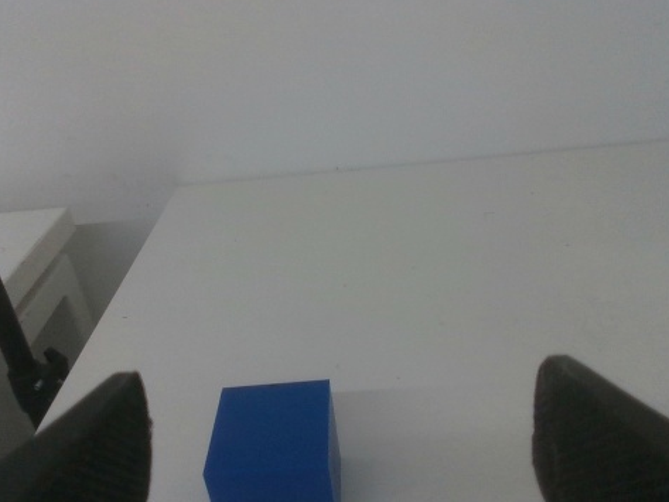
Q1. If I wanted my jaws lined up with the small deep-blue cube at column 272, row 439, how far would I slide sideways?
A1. My estimate is 2.6 centimetres left.

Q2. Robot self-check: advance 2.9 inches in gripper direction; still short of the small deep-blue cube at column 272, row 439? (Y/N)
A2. Y

